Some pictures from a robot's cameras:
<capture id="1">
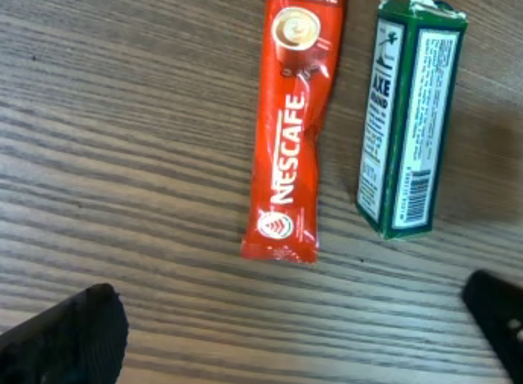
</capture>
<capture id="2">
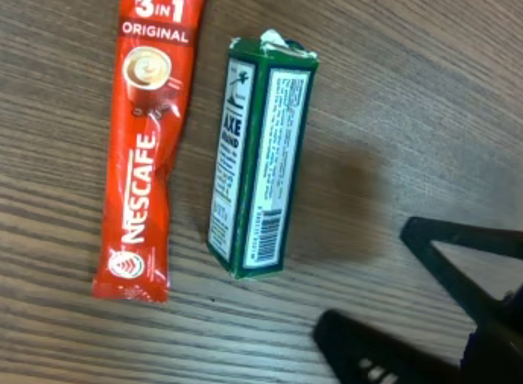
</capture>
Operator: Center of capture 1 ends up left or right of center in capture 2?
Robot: left
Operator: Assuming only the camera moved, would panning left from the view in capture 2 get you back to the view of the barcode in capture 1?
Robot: yes
